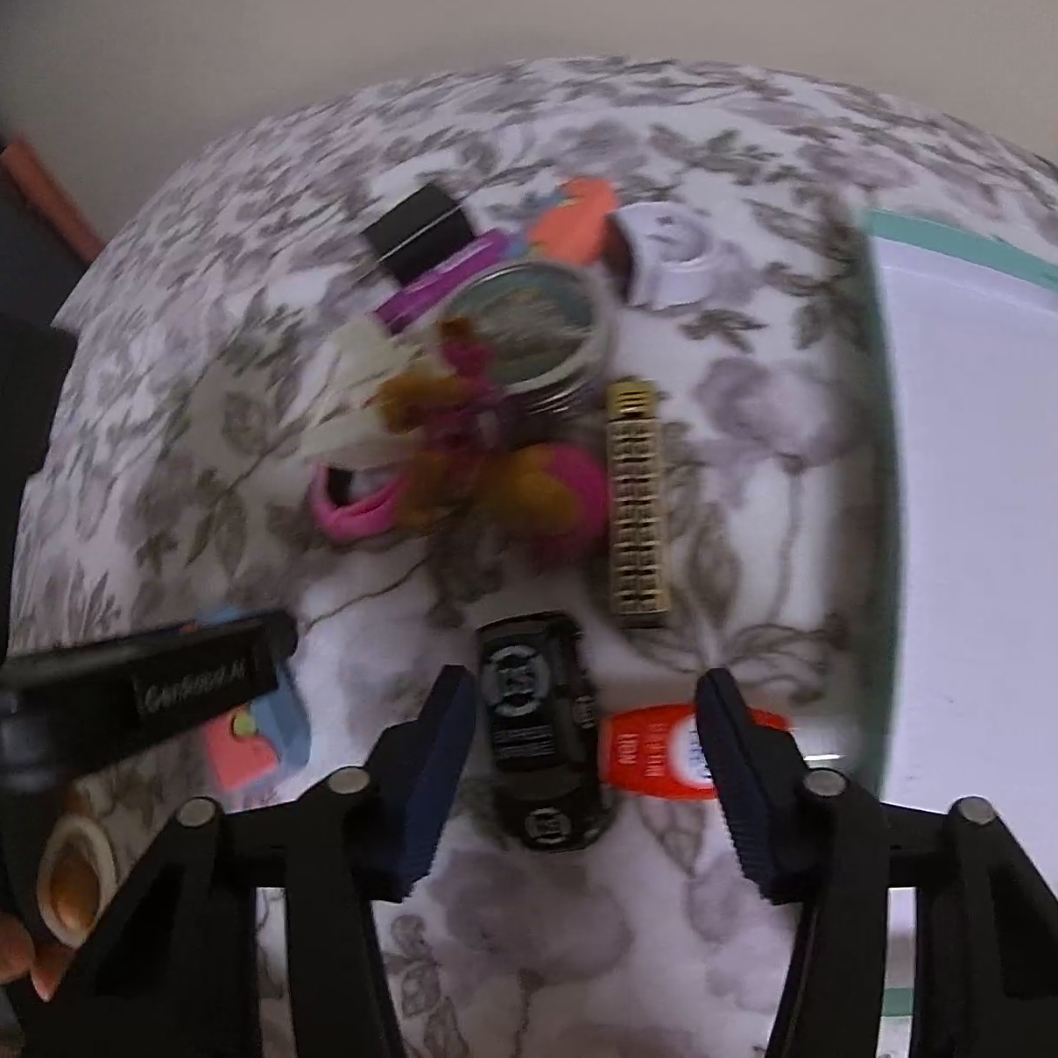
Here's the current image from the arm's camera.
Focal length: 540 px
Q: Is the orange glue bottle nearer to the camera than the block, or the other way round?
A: the orange glue bottle
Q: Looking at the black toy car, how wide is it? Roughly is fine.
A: 0.03 m
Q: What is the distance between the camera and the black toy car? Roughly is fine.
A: 0.14 m
